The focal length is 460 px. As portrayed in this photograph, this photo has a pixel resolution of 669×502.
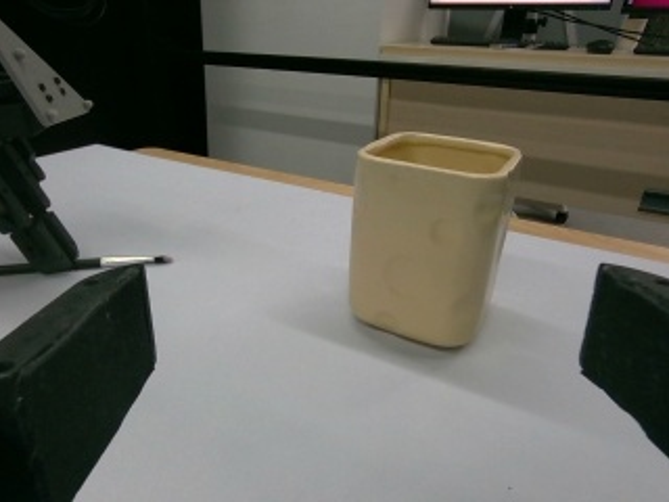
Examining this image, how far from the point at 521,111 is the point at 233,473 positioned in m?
1.373

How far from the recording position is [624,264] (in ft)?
1.264

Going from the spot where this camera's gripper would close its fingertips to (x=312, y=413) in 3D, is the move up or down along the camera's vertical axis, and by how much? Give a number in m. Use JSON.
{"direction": "down", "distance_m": 0.073}

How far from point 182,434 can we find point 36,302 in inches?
6.61

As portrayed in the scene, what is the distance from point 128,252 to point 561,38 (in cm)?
200.5

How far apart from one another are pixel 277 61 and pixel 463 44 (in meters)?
0.641

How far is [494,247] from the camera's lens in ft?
0.800

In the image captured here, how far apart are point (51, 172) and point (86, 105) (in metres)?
0.309

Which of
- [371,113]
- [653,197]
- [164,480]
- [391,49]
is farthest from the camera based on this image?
[371,113]

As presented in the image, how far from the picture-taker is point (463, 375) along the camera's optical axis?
0.251 metres

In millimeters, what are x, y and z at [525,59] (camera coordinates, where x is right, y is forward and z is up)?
(516, 1232, 517)

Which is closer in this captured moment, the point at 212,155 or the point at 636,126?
the point at 636,126

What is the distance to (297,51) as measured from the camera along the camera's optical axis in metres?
1.572

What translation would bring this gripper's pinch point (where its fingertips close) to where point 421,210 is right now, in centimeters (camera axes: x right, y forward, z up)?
(3.8, 12.0, 2.7)

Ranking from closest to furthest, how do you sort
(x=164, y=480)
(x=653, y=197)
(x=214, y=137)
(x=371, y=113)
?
(x=164, y=480)
(x=653, y=197)
(x=371, y=113)
(x=214, y=137)

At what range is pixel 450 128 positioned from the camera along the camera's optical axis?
4.775 ft

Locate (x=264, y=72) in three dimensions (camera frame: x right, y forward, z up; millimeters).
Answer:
(-264, 1696, 671)

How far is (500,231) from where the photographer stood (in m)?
0.246

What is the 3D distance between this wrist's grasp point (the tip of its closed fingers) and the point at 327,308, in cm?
19.6

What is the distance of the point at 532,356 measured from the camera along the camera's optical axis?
268mm

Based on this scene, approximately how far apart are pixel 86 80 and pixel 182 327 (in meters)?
1.501

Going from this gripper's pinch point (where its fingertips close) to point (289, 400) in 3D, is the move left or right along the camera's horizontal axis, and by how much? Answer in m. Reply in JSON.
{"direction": "left", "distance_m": 0.029}

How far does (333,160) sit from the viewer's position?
1.684 metres

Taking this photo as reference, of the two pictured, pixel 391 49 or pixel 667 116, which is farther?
pixel 391 49

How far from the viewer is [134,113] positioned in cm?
160.8

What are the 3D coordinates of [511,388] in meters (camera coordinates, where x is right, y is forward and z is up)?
(0.094, 0.243, -0.073)

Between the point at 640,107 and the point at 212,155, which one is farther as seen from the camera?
the point at 212,155
